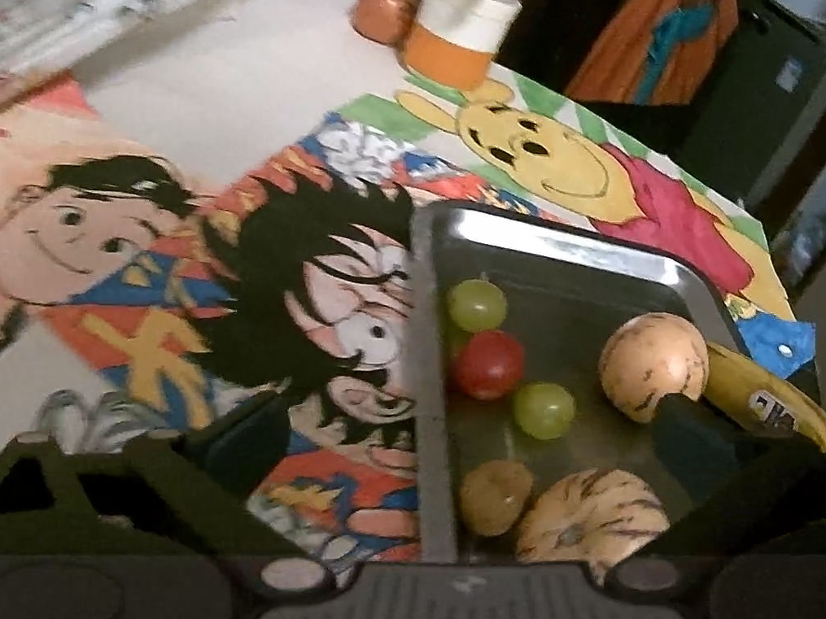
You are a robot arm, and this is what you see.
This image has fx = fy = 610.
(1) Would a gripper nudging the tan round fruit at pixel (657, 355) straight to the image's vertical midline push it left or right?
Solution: left
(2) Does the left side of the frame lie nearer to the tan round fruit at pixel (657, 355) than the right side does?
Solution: no
